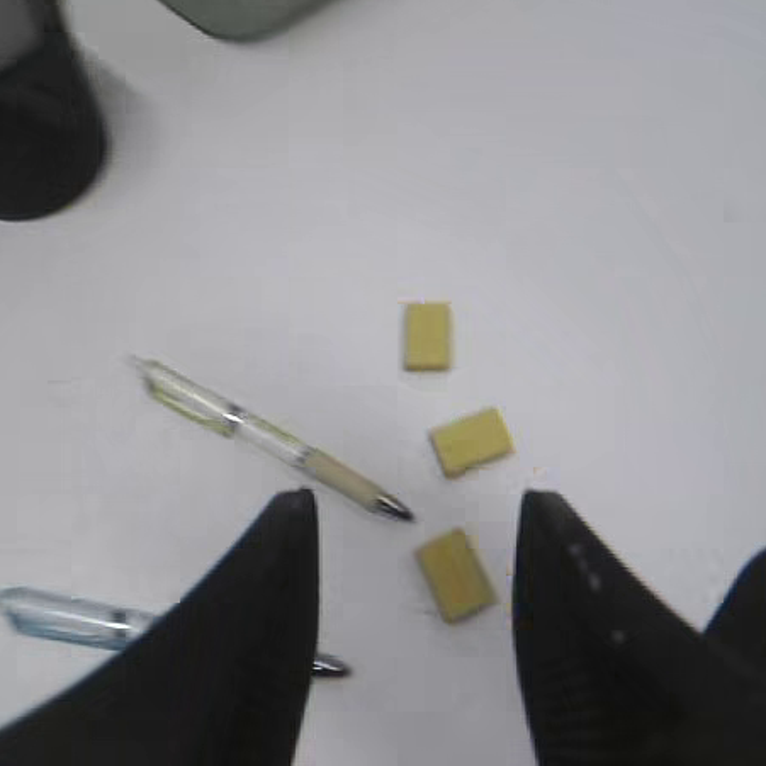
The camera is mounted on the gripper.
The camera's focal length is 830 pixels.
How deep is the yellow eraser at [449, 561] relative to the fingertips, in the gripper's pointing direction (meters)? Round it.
0.19 m forward.
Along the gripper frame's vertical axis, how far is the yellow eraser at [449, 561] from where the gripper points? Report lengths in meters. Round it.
The TCP, moving up or down in the gripper frame to center on the yellow eraser at [449, 561], needs to go 0.14 m down.
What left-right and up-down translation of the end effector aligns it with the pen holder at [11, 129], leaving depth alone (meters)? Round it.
The move is 0.17 m to the left and 0.03 m up.
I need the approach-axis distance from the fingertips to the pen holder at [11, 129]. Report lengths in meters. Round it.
Looks like 0.26 m.
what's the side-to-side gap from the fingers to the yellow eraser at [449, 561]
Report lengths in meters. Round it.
Best guess: 0.02 m to the right.
